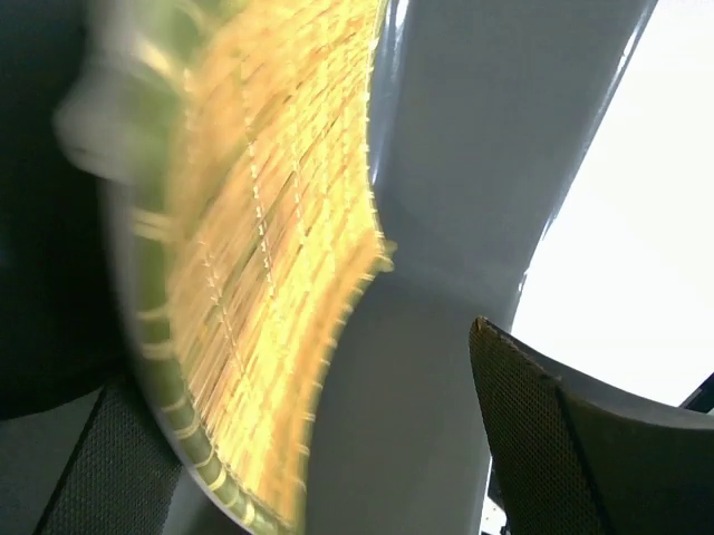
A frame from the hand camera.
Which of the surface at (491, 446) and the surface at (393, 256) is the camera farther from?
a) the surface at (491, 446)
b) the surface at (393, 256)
b
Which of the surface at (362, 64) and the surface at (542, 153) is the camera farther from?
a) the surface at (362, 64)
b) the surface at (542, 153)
b
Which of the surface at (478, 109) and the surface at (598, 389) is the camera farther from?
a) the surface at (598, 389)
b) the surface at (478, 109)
b
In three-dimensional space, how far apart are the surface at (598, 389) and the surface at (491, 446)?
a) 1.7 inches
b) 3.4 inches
a
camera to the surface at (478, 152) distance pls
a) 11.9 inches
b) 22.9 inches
a
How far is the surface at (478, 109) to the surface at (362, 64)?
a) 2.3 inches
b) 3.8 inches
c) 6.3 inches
b
